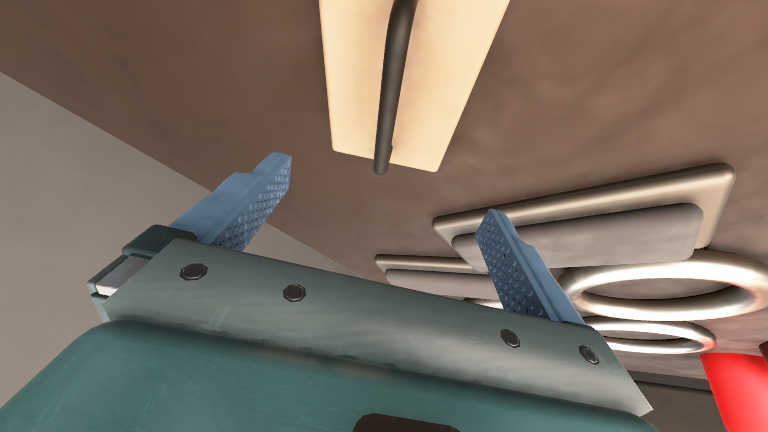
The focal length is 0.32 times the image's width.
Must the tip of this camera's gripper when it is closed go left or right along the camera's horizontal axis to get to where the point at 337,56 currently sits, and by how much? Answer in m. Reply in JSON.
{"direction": "left", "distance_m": 0.030}

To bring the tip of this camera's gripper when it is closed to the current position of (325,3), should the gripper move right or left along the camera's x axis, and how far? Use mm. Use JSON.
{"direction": "left", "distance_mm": 32}

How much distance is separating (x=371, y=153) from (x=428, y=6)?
0.108 metres

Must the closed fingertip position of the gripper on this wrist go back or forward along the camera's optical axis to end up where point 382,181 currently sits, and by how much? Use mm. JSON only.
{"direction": "forward", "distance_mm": 141}

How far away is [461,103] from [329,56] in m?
0.083

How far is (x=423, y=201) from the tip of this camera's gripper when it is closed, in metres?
0.164

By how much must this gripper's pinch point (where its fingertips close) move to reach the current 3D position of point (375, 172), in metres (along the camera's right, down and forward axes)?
(-0.009, -0.019, 0.032)

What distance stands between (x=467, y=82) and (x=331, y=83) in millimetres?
83

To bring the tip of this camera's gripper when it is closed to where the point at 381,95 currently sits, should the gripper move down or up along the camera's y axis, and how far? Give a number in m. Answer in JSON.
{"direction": "up", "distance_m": 0.049}

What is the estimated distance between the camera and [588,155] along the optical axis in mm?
215

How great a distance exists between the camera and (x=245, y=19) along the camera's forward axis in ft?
0.574

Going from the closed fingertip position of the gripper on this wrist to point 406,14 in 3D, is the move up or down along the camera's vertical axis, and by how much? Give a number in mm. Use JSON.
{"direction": "up", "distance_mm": 70}

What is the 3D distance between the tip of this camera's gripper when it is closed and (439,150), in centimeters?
7.4

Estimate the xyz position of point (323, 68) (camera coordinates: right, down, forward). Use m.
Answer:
(-0.043, -0.105, 0.194)

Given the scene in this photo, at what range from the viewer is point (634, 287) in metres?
0.396

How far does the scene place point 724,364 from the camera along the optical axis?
0.571m

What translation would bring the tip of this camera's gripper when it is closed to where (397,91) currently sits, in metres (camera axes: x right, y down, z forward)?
(0.003, -0.050, -0.022)

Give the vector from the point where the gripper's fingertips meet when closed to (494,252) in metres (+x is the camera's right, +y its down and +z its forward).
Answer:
(0.052, 0.028, -0.017)

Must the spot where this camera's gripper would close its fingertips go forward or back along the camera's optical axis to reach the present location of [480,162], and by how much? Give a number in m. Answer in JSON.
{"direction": "forward", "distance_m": 0.090}

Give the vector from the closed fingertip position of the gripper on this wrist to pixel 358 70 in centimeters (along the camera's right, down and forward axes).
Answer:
(-1.8, -7.6, 0.8)
